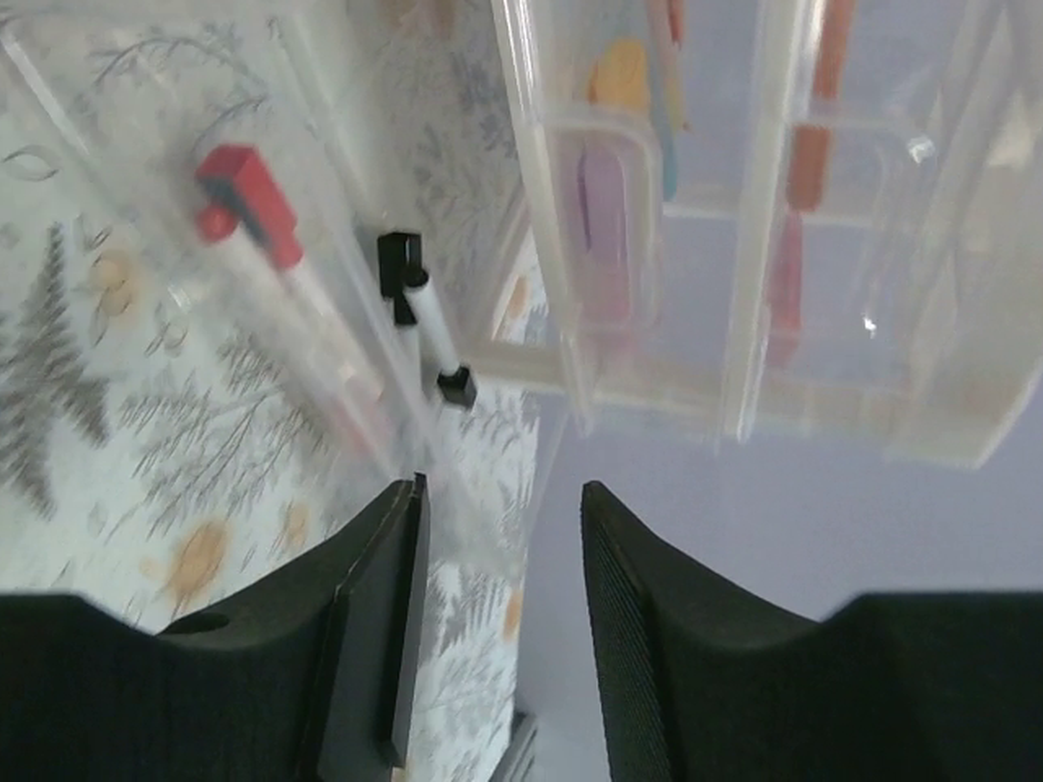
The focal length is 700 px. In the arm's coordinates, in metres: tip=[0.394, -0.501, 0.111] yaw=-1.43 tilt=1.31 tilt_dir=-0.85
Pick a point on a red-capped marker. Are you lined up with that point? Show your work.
Red-capped marker: pixel (217, 225)
Spot straight below the gripper: (157, 436)
Offset right in the image: about 0.011 m
Offset up in the image: about 0.052 m
Image right, in the arm's axes = (cos(yaw), sin(yaw)) = (cos(-1.43), sin(-1.43)) = (0.140, -0.990)
Image up, in the arm's axes = (-sin(yaw), cos(yaw)) = (0.990, 0.140)
Move = offset right * image right + offset up * image up = 0.011 * (0.140, -0.990) + 0.052 * (0.990, 0.140) = (0.053, -0.004) m
New position = tip + move = (0.394, -0.501) + (0.053, -0.004) = (0.447, -0.505) m
Length of the move = sqrt(0.053^2 + (-0.004)^2) = 0.053 m
Lined up (within 0.02 m)? 0.053 >= 0.02, so no
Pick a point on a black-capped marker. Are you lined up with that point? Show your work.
Black-capped marker: pixel (419, 310)
Spot straight below the gripper: (157, 436)
Offset right in the image: about 0.092 m
Offset up in the image: about 0.017 m
Image right, in the arm's axes = (cos(yaw), sin(yaw)) = (cos(-1.43), sin(-1.43)) = (0.140, -0.990)
Image up, in the arm's axes = (-sin(yaw), cos(yaw)) = (0.990, 0.140)
Move = offset right * image right + offset up * image up = 0.092 * (0.140, -0.990) + 0.017 * (0.990, 0.140) = (0.030, -0.089) m
New position = tip + move = (0.394, -0.501) + (0.030, -0.089) = (0.424, -0.590) m
Length of the move = sqrt(0.030^2 + (-0.089)^2) = 0.094 m
Lined up (within 0.02 m)? 0.094 >= 0.02, so no
